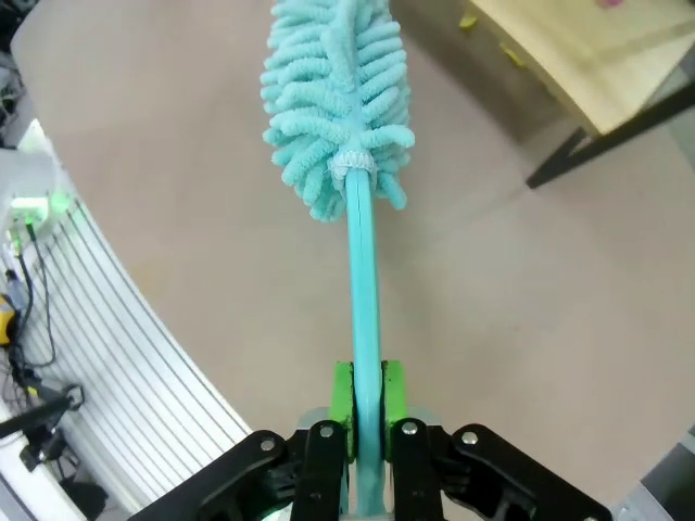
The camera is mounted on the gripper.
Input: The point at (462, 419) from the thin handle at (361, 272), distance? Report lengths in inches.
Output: 12.3
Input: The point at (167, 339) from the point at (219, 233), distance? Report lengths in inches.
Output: 10.4
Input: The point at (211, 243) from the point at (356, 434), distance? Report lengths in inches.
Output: 12.9
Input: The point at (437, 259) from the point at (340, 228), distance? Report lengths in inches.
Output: 3.9
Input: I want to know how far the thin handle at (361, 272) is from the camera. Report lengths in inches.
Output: 5.3
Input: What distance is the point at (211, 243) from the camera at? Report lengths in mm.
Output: 403
